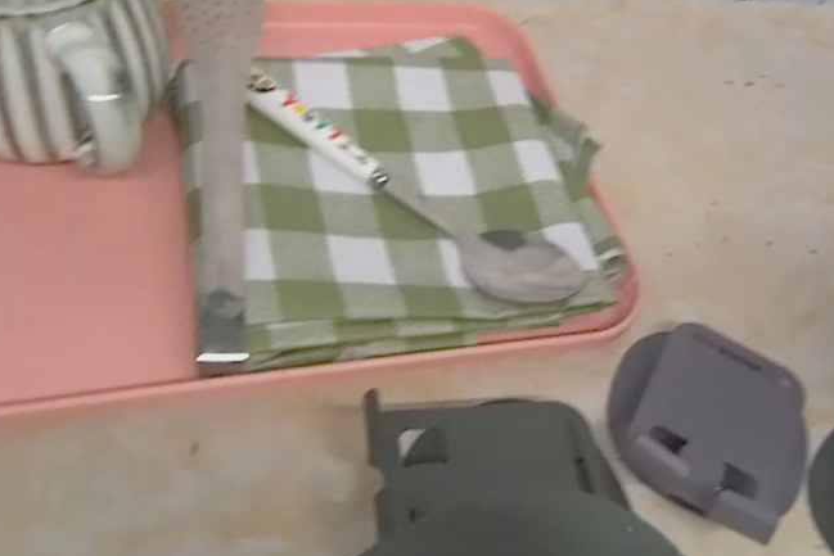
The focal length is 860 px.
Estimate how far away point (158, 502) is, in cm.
28.0
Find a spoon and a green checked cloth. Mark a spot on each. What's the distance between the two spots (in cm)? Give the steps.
Spoon: pixel (517, 267), depth ≈ 34.7 cm
Green checked cloth: pixel (354, 278), depth ≈ 33.1 cm
Difference across the image ≈ 6.4 cm
Depth difference = 34.7 − 33.1 = 1.6 cm
Straight-line distance = √(difference across the image² + depth difference²) = √(6.4² + 1.6²) = 6.6 cm
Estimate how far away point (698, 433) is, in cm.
32.0
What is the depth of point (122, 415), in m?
0.295
